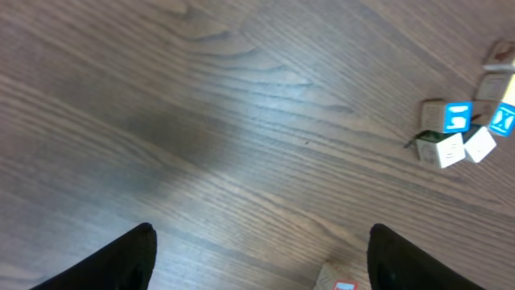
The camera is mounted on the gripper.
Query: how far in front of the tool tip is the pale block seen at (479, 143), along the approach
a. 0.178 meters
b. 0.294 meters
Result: a
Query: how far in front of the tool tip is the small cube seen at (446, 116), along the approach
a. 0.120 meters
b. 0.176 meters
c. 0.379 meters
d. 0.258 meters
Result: b
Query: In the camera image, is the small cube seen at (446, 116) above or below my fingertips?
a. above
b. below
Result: a
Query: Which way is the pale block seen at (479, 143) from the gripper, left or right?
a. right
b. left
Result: a
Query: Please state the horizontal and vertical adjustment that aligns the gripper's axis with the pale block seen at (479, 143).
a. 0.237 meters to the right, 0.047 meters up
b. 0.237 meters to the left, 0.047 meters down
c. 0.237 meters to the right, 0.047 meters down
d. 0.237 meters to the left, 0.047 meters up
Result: c
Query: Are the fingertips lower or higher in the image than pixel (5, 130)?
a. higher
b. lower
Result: b
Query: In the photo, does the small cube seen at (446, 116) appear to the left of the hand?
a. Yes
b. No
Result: b
